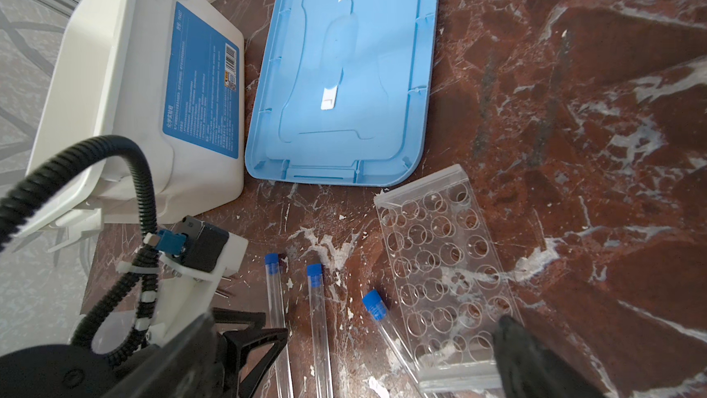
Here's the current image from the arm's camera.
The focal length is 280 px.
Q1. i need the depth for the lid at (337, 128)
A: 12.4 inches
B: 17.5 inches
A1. A: 12.4 inches

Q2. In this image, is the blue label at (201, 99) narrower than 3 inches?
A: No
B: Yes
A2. A: No

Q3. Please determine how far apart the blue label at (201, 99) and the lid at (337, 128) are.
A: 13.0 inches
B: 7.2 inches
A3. B: 7.2 inches

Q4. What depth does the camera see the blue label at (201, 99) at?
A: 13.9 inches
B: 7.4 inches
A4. A: 13.9 inches

